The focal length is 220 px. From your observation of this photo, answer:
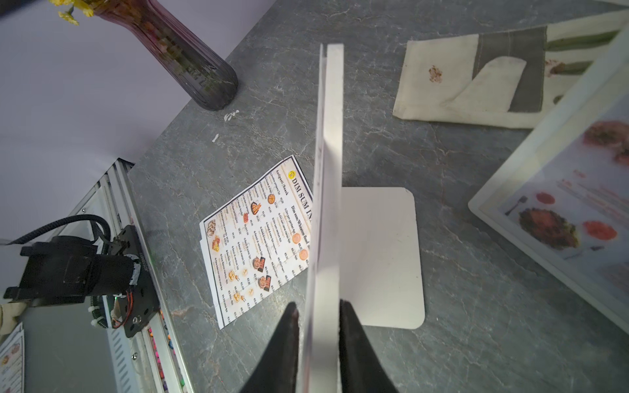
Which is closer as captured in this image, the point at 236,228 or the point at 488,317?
the point at 488,317

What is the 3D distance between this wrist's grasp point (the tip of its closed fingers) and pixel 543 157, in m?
0.191

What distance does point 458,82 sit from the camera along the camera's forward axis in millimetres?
291

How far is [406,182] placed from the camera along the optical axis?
0.282 m

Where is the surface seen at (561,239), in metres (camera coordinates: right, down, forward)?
(0.204, 0.038, 0.183)

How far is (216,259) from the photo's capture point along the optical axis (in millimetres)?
355

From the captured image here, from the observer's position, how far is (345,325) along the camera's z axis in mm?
78

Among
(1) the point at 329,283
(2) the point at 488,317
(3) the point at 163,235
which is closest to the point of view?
(1) the point at 329,283

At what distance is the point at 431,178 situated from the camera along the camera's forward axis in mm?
273

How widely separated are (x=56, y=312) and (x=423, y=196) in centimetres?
74.4

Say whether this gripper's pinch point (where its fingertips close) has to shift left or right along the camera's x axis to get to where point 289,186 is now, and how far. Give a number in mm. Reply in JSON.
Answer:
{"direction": "left", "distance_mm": 43}

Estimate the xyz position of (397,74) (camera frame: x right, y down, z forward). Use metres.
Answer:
(0.124, -0.165, 0.336)

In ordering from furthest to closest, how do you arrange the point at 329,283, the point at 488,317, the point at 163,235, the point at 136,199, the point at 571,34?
the point at 136,199 > the point at 163,235 > the point at 571,34 > the point at 488,317 > the point at 329,283

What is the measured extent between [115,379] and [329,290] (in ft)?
1.657

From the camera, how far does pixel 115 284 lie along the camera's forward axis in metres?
0.371

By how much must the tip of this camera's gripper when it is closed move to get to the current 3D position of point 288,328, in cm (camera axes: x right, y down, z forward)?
(-1.0, -0.6, -1.9)

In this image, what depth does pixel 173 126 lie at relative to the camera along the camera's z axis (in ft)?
1.701

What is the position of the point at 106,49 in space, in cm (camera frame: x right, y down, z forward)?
(-41.0, -25.7, 42.9)

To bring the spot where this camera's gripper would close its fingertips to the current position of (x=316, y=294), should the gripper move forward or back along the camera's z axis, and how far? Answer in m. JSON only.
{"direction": "back", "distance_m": 0.017}

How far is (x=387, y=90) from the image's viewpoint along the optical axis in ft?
1.096

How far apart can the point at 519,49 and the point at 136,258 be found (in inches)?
26.49

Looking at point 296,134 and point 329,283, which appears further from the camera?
point 296,134

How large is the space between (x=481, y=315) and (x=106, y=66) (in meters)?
0.718

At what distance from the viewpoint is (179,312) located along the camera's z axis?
13.91 inches

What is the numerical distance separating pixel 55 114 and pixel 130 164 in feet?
0.526

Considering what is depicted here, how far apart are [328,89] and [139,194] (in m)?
0.560

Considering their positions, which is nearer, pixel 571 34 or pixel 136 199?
pixel 571 34
